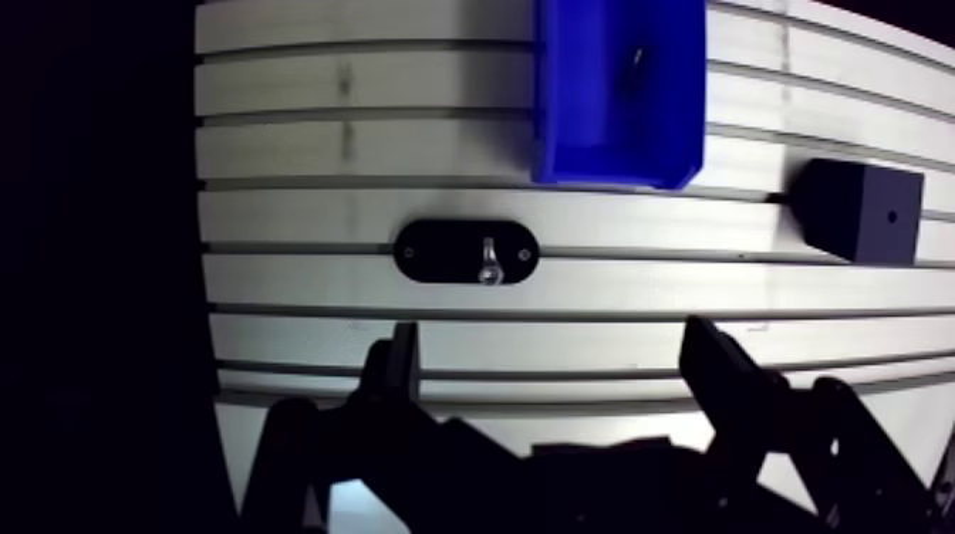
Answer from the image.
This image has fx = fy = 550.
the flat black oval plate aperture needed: 4.5 centimeters
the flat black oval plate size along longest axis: 10.6 centimeters
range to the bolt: 37.2 centimeters
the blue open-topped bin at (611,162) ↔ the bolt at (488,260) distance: 11.0 centimeters
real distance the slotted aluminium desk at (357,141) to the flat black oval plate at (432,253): 9.8 centimeters
